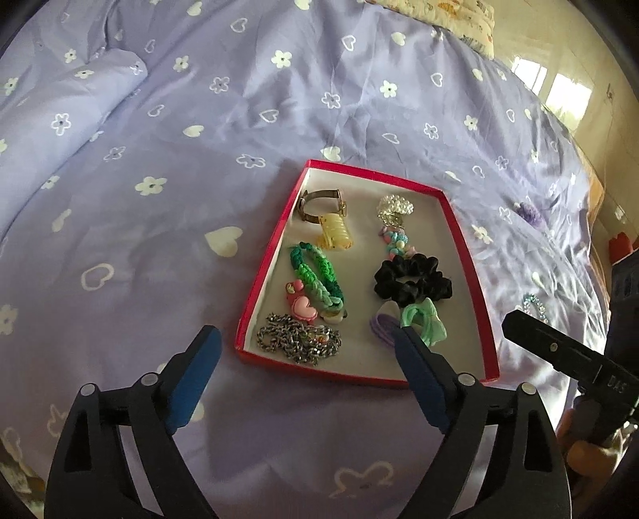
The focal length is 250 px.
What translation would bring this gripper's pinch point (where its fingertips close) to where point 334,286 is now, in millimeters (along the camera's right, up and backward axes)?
(23, 15, -84)

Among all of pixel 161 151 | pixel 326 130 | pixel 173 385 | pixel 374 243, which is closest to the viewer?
pixel 173 385

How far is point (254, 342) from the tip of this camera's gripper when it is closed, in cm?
6.7

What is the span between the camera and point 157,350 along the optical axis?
14.4 centimetres

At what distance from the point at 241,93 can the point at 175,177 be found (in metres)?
0.265

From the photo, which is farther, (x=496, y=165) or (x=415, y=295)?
(x=496, y=165)

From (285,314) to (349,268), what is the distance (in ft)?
0.275

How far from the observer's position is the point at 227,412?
0.133 metres

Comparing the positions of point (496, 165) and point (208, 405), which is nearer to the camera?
point (208, 405)

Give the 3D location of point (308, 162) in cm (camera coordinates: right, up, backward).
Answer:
(0.0, 14.1, -32.8)

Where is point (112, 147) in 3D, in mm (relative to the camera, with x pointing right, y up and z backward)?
(-344, 204, -296)

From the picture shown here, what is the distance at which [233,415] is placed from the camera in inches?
5.19

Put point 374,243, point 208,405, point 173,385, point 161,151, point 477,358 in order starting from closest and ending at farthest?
point 173,385 < point 208,405 < point 477,358 < point 374,243 < point 161,151

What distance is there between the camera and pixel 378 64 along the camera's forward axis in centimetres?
39.4

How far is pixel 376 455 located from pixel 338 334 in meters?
0.101

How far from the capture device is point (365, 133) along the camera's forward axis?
0.425m

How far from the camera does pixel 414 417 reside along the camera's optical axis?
130mm

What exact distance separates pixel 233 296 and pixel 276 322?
4.1cm

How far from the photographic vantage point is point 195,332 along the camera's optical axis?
165mm

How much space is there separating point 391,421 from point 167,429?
5.26 inches

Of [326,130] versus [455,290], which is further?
[326,130]

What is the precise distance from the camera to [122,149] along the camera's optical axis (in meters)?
0.296

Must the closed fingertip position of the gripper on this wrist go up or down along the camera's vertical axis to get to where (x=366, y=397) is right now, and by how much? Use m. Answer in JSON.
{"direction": "down", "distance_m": 0.055}

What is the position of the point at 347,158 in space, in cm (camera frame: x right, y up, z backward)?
(6.8, 17.7, -38.9)

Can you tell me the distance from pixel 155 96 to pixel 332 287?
1.804 feet

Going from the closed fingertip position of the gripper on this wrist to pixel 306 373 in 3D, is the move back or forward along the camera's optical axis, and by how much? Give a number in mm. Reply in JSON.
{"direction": "forward", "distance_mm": 22}

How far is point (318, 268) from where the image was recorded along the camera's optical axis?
22.8 centimetres
